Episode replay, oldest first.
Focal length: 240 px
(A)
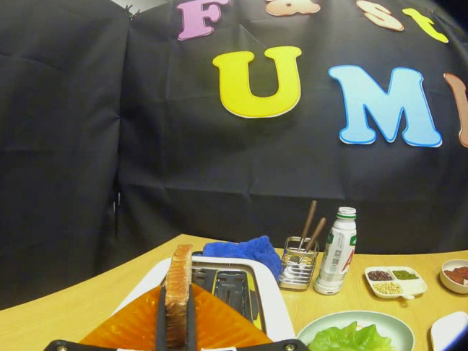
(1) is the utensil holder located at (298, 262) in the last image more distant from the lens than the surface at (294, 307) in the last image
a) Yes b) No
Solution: a
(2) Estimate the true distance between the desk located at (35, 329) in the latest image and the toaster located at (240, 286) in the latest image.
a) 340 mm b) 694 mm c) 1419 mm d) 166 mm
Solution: a
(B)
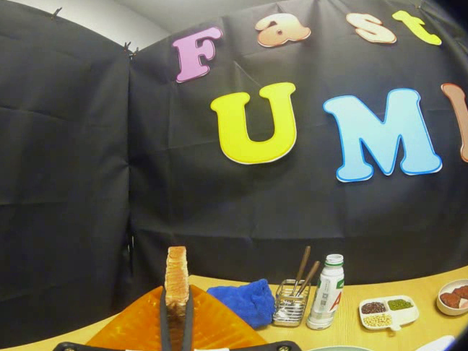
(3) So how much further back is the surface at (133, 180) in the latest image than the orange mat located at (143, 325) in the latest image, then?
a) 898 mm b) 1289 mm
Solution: a
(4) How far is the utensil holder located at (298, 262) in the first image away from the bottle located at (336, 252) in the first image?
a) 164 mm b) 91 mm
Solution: b
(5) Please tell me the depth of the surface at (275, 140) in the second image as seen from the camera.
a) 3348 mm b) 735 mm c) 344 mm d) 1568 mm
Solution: b
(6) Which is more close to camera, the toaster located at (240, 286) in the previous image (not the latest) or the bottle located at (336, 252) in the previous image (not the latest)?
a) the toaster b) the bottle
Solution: a
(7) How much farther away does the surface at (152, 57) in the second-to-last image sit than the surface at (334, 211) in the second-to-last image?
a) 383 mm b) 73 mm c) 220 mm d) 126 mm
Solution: c
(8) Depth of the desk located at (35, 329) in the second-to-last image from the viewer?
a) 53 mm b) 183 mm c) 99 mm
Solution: b
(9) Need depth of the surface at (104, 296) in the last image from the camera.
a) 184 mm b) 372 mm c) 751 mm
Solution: c
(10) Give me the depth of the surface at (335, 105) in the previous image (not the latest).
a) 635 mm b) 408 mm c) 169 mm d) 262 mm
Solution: a
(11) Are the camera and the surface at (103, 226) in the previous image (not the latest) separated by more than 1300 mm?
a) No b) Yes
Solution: a
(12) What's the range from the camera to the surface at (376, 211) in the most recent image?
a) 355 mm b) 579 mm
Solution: b
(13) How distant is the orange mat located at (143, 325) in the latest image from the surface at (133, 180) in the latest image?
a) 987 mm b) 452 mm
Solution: a
